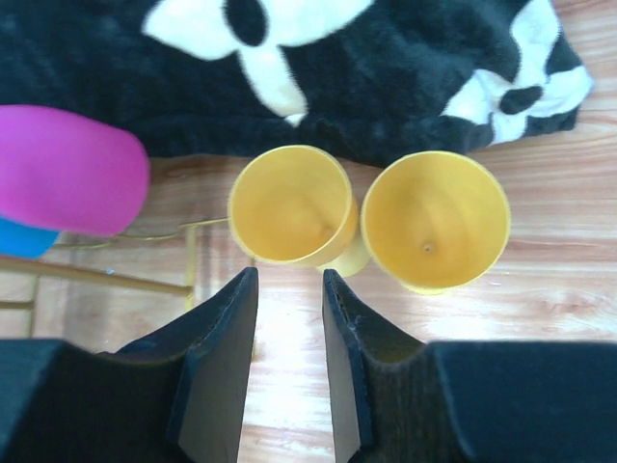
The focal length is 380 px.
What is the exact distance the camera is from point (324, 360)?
15.08 inches

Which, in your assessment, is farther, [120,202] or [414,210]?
[414,210]

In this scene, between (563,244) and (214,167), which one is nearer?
(563,244)

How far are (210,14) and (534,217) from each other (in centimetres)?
32.7

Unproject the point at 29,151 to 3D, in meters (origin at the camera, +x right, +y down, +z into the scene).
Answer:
(-0.156, -0.044, 0.209)

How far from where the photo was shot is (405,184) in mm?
257

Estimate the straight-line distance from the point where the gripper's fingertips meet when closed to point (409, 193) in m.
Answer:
0.152

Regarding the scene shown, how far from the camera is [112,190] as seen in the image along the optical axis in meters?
0.248

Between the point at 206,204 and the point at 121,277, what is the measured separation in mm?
178

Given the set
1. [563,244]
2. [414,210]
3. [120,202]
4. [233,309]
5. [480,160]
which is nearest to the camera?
[233,309]

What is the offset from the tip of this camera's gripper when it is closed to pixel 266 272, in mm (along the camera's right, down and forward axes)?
(-37, 29, 273)

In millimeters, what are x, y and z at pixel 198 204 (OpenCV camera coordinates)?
(-134, -30, 468)

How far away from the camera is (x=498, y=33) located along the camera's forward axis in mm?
243

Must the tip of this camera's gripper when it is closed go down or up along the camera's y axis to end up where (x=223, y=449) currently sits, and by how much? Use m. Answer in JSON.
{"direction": "down", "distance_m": 0.030}

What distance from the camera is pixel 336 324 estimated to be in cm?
9.0

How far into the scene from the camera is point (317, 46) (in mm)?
252

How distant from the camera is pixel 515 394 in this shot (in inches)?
1.21

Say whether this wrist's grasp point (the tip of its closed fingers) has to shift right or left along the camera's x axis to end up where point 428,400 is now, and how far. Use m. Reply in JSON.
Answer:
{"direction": "right", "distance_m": 0.018}

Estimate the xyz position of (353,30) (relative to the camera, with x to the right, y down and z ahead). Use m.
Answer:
(0.030, -0.127, 0.238)

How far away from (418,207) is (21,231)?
298 millimetres

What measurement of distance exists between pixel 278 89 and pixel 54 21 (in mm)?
182

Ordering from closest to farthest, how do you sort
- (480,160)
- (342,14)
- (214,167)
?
1. (342,14)
2. (480,160)
3. (214,167)

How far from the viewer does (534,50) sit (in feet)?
0.856

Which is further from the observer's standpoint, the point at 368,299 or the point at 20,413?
the point at 368,299

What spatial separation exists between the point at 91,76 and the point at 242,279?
0.918 ft

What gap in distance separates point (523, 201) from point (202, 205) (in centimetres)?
35.4

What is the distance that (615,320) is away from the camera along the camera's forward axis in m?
0.316
